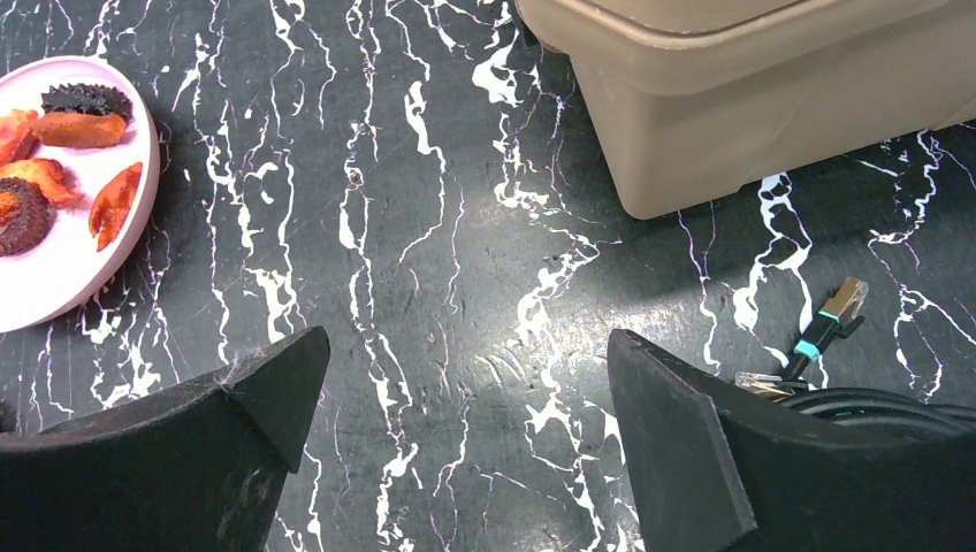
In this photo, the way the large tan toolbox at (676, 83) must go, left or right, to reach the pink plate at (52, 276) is left.
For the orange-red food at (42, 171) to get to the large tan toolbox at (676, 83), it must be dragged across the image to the right.
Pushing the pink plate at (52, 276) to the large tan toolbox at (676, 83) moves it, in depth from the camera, closer
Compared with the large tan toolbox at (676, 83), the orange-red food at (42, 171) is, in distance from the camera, farther.
